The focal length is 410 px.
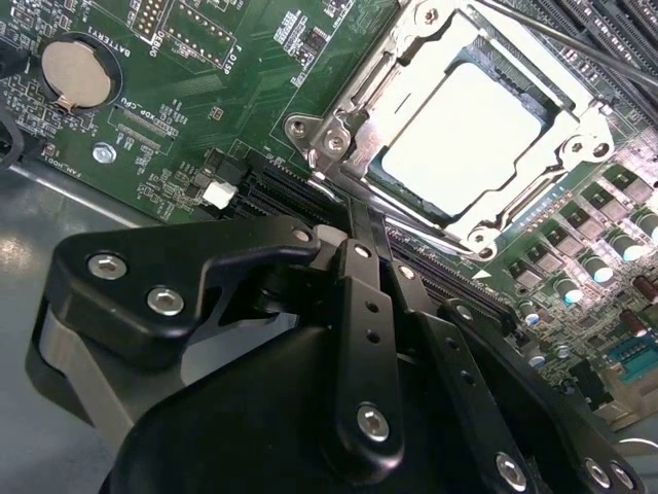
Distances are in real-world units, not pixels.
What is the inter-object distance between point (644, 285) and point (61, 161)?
24.7cm

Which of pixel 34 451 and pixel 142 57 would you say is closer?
pixel 142 57

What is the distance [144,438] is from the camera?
5.4 cm

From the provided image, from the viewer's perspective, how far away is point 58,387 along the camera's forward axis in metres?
0.077

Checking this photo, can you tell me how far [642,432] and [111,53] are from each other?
0.909 feet

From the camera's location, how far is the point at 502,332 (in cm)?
18.9

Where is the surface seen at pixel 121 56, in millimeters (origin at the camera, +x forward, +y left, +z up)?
(128, 65, 60)

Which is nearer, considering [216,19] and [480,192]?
[216,19]

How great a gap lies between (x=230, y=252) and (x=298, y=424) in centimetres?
4.1

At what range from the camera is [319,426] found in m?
0.065

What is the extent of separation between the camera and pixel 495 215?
0.531 ft

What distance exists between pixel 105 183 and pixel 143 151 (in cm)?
2.2

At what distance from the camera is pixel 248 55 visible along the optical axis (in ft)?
0.421

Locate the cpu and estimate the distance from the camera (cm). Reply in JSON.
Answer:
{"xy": [463, 137], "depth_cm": 13.7}

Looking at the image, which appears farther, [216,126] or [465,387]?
[216,126]

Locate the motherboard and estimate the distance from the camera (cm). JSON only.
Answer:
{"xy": [207, 103], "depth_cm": 13.7}

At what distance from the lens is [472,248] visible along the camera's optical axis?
16.8 centimetres

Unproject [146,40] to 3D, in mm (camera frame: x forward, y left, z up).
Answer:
(125, 56, 63)

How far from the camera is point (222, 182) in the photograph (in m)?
0.135
